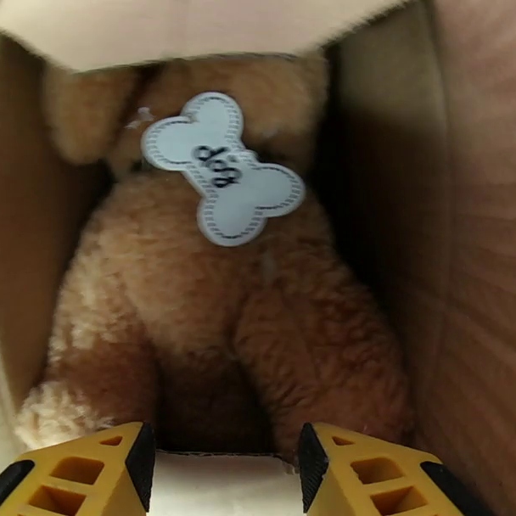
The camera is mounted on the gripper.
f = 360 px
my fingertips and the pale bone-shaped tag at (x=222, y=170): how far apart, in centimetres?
8.4 centimetres away.
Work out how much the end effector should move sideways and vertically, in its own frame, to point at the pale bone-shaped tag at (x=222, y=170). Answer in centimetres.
It's 0.3 centimetres left and 5.7 centimetres up in the gripper's frame.
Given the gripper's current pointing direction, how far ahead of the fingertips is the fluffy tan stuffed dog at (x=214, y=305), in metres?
Roughly 0.038 metres ahead of the tips.
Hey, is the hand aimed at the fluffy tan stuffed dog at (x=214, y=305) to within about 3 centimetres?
yes
